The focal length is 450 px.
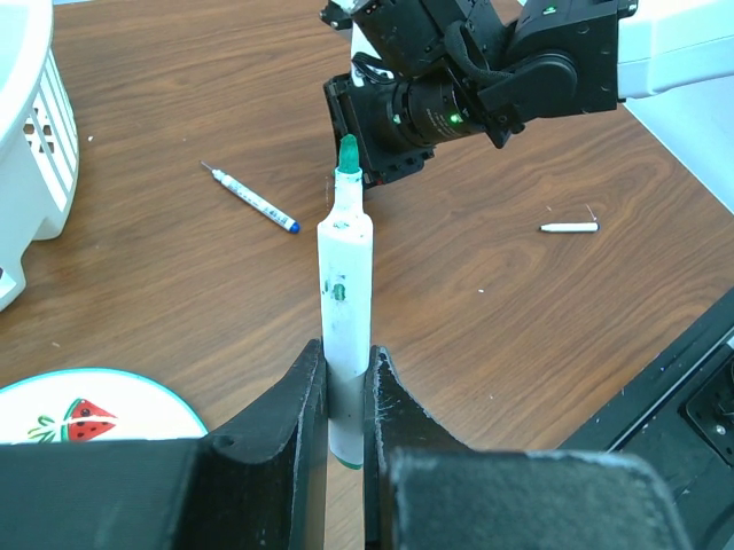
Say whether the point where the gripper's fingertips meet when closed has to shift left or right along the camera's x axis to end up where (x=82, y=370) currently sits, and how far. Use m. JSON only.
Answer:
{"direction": "left", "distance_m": 0.208}

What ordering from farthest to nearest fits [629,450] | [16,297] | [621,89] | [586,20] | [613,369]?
[613,369], [629,450], [16,297], [621,89], [586,20]

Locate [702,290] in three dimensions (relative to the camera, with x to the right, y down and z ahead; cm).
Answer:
(40.9, 1.5, 55.1)

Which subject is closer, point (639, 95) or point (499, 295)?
point (639, 95)

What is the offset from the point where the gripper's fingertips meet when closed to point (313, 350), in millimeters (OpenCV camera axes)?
(-10, -3, -15)

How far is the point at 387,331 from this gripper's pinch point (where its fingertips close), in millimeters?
277

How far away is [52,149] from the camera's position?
0.36 metres

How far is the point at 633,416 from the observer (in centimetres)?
44.6

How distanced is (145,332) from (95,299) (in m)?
0.05

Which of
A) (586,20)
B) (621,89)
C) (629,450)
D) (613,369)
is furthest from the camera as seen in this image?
(613,369)

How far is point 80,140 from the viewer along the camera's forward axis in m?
0.44

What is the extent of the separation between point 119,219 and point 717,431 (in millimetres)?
621

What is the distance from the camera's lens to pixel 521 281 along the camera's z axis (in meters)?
0.49

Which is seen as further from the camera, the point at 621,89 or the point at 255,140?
the point at 255,140

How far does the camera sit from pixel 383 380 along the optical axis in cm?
10.9

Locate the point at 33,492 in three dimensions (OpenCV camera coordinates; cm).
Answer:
(-2.4, 1.5, 3.1)

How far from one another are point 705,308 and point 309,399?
1.996ft

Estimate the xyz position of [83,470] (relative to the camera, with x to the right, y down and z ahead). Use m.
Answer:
(-0.021, 0.014, 0.032)

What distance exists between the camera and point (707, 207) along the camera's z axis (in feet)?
2.06

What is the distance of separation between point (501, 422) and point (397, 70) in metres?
0.31

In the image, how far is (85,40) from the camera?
49.9cm

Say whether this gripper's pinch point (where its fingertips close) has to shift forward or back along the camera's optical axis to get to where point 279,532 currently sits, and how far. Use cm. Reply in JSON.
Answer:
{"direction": "back", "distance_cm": 8.7}

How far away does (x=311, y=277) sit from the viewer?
430mm

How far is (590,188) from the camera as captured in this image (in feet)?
1.92

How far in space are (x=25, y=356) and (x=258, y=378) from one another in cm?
17.7

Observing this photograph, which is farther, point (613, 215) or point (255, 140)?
point (613, 215)

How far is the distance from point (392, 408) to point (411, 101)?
0.938 ft
